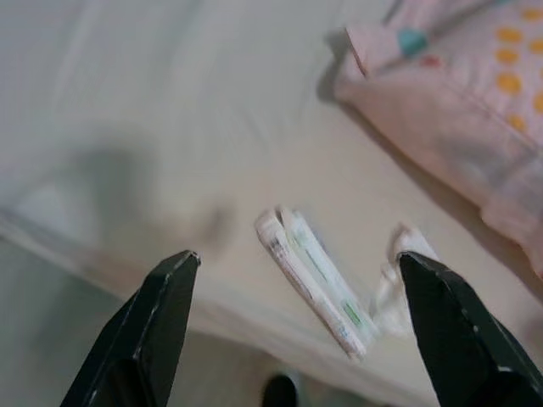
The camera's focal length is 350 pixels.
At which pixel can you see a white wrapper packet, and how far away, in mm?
(312, 278), 269 millimeters
